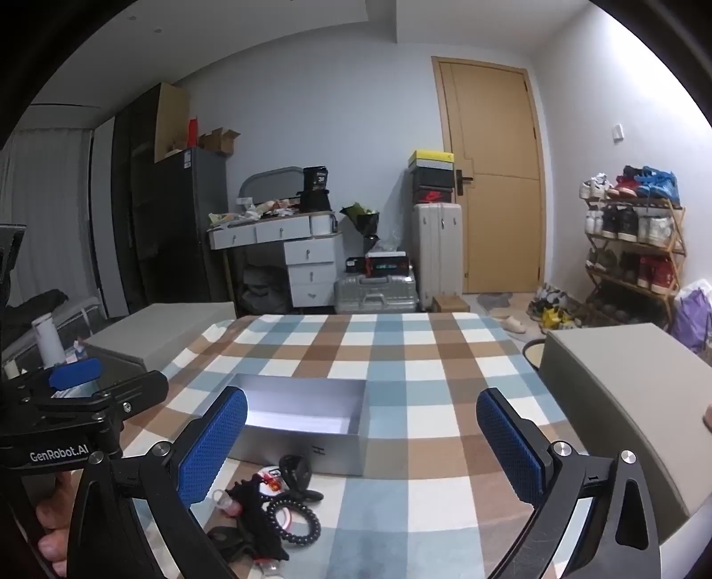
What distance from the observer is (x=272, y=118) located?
184.4 cm

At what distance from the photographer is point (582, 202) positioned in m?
1.432

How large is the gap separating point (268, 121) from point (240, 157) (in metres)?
0.402

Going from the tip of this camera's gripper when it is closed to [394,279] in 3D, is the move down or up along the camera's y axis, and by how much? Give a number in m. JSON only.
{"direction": "up", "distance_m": 0.203}

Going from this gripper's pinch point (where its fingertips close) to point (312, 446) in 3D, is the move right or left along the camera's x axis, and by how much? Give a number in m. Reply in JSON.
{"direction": "left", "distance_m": 0.051}

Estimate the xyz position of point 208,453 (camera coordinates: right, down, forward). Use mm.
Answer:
(-51, 47, 70)

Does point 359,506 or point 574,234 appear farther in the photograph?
point 574,234

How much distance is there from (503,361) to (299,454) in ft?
1.221

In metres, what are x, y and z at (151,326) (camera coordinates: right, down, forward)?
(-0.578, 0.047, 0.586)

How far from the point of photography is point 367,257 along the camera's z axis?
59.85 inches

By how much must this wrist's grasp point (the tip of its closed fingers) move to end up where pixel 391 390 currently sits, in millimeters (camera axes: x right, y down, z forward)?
(41, 84, 269)

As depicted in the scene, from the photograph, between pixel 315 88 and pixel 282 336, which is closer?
pixel 282 336

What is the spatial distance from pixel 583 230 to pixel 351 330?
6.454 ft

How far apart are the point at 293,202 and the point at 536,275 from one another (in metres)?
2.143

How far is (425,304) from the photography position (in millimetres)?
1752

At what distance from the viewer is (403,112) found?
1767 mm

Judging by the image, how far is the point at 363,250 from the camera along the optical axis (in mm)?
2064

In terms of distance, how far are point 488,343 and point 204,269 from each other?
6.578 ft

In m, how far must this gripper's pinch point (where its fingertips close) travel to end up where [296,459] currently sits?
0.155

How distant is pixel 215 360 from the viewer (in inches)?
20.00

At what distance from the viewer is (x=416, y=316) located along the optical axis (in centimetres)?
68.0

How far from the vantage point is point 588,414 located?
10.13 inches

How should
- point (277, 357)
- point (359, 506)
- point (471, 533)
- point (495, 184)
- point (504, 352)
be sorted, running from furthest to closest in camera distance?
point (495, 184)
point (277, 357)
point (504, 352)
point (359, 506)
point (471, 533)

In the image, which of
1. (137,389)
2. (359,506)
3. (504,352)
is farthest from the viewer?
(504,352)

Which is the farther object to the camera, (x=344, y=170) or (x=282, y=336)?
(x=344, y=170)

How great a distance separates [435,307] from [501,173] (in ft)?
4.386

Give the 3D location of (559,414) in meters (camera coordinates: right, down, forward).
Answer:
(0.268, 0.144, 0.286)
